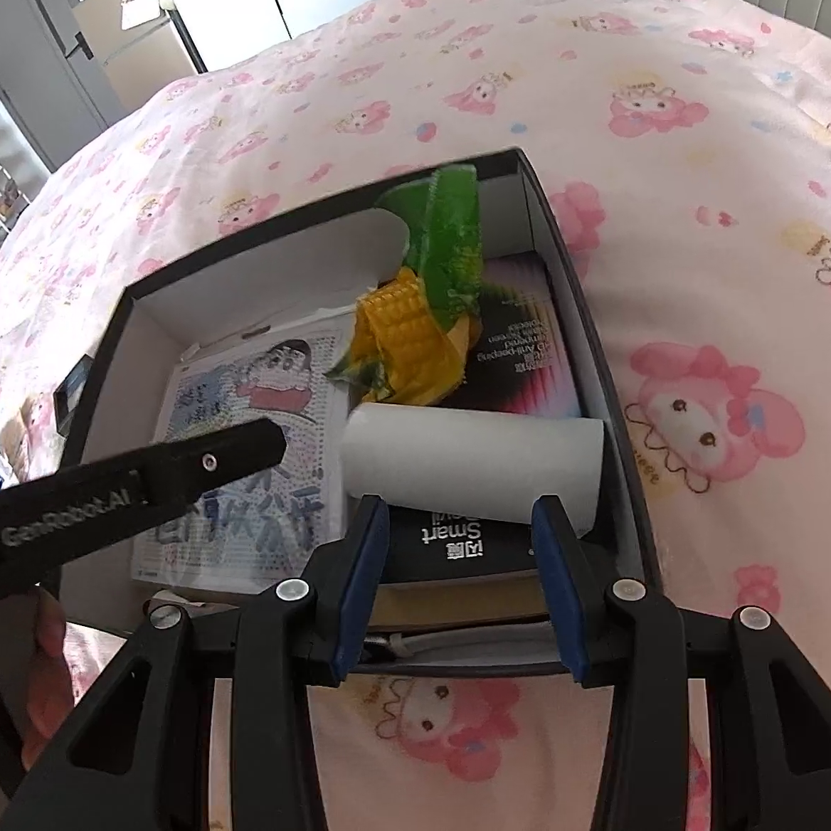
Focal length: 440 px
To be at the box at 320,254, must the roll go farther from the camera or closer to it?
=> Farther.
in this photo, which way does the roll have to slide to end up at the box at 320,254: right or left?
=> Left.
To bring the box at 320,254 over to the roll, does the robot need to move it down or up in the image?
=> Down.
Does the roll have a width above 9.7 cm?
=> No.
